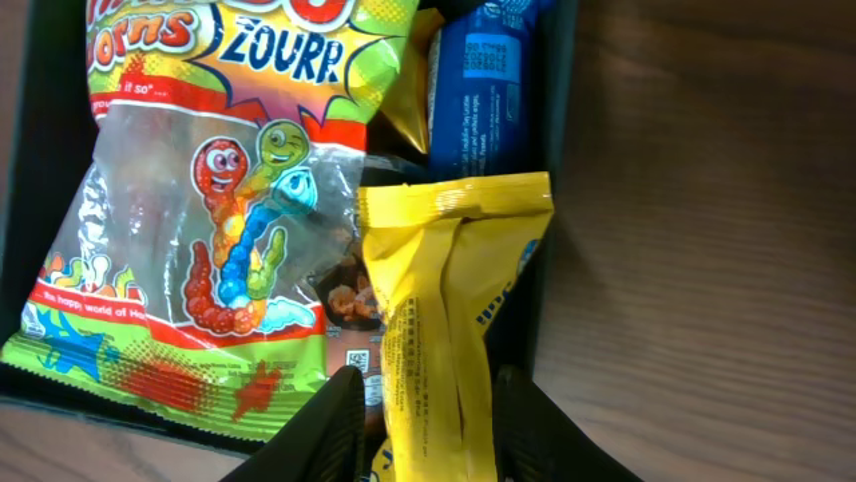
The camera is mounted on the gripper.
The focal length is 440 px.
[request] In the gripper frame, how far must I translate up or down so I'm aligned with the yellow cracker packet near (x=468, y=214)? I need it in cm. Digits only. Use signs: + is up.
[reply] 2.4
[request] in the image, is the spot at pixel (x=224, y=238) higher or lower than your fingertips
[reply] higher
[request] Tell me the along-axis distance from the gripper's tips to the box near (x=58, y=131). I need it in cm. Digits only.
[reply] 9.4
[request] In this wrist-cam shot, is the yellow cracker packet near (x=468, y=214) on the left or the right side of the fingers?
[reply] right
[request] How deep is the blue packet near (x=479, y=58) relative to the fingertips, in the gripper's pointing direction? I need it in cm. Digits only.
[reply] 10.4
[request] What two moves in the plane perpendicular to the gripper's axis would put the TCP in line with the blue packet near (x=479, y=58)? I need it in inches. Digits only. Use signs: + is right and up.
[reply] (0.8, 2.6)
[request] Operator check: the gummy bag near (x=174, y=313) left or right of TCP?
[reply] left
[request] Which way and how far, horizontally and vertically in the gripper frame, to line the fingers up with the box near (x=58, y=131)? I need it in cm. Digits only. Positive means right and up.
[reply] (-14.1, 4.0)
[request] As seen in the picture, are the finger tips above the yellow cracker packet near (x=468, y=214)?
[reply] no
